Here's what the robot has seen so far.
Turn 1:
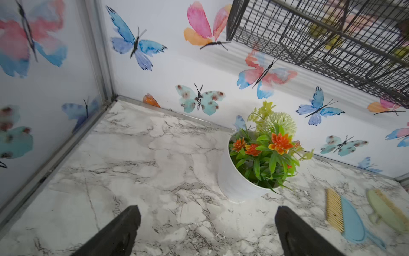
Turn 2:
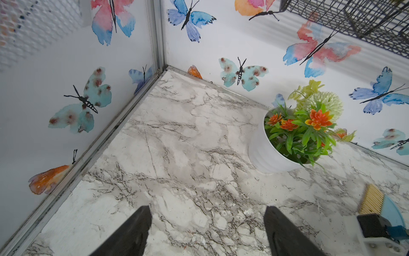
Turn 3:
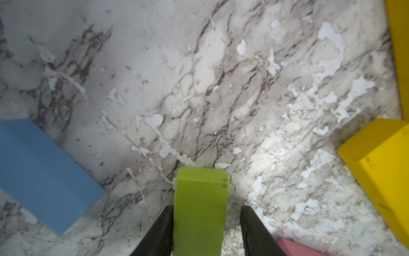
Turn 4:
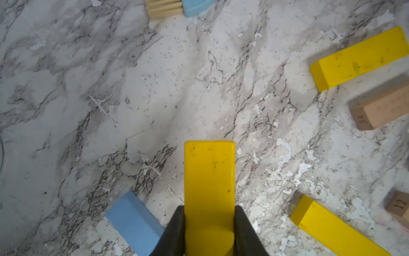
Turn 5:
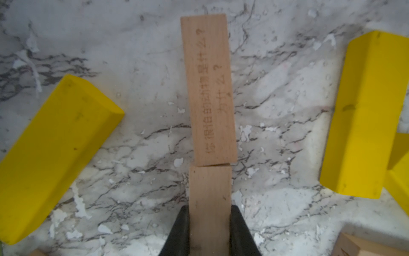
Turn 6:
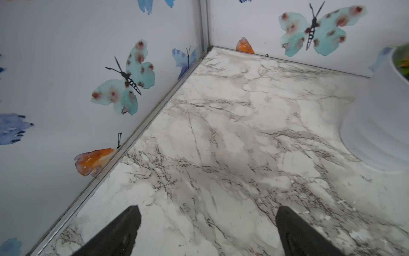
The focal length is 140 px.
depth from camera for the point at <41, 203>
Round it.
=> 23 cm.
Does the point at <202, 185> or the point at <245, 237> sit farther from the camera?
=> The point at <202, 185>.
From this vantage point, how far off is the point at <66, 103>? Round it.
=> 22 cm.
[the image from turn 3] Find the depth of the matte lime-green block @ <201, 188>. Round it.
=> 8 cm.
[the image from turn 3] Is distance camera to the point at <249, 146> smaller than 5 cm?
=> Nope.
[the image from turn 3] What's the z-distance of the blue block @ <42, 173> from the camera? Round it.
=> 8 cm.
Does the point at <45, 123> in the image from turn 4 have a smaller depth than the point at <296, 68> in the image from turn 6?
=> Yep.
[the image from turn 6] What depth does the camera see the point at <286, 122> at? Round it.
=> 27 cm.
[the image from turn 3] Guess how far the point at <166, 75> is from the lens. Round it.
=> 8 cm.
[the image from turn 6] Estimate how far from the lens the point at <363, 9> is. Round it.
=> 27 cm.
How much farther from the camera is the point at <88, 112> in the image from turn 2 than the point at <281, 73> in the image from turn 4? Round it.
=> 17 cm.
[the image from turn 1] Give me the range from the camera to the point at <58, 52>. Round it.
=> 29 cm.
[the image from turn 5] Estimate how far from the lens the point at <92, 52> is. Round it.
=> 9 cm.
